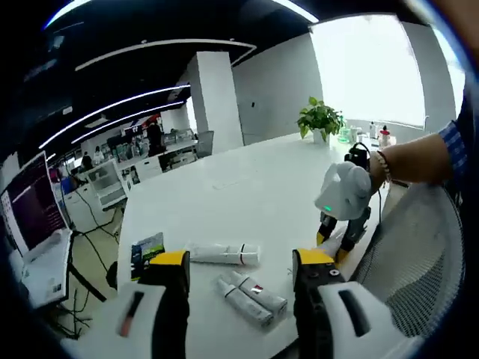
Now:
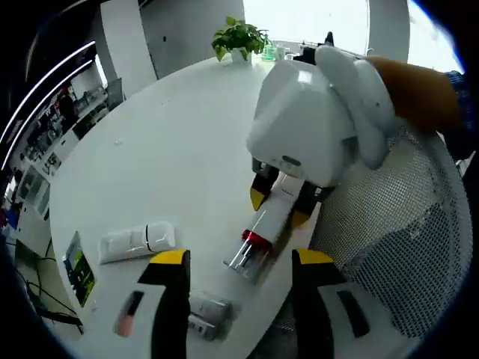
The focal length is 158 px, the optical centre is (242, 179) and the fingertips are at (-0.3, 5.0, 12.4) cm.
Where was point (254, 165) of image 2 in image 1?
[321, 218]
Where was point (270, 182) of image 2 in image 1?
[330, 229]
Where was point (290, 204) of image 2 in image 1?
[338, 244]
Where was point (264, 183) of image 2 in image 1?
[325, 229]
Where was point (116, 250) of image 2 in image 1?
[204, 254]
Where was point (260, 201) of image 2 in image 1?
[321, 241]
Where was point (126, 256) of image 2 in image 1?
[212, 260]
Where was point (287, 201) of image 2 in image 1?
[337, 241]
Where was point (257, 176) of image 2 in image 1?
[322, 224]
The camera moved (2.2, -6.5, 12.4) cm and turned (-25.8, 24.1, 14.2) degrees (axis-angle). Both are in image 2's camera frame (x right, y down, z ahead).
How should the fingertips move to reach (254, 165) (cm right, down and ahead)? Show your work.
Same point in image 1: (321, 218)
Lens distortion: too large to triangulate
Estimated depth: about 17.4 cm
Right of the camera = (x - centre x) * depth / focal length = (254 - 242) * 17.4 / 158 = 1.3 cm
Down from the camera = (y - centre y) * depth / focal length = (165 - 179) * 17.4 / 158 = -1.5 cm
Offset = (right, down, depth) - fingertips = (1.3, -1.5, 17.4) - (-0.3, 5.0, 12.4) = (1.6, -6.5, 5.0) cm
Would the fingertips close on that exact spot? no
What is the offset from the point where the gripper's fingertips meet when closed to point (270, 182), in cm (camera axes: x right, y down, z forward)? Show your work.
Same point in image 1: (330, 229)
Lens distortion: too large to triangulate
Estimated depth: about 18.2 cm
Right of the camera = (x - centre x) * depth / focal length = (270 - 242) * 18.2 / 158 = 3.2 cm
Down from the camera = (y - centre y) * depth / focal length = (182 - 179) * 18.2 / 158 = 0.3 cm
Offset = (right, down, depth) - fingertips = (3.2, 0.3, 18.2) - (-0.3, 5.0, 12.4) = (3.5, -4.7, 5.8) cm
Would the fingertips close on that exact spot? no
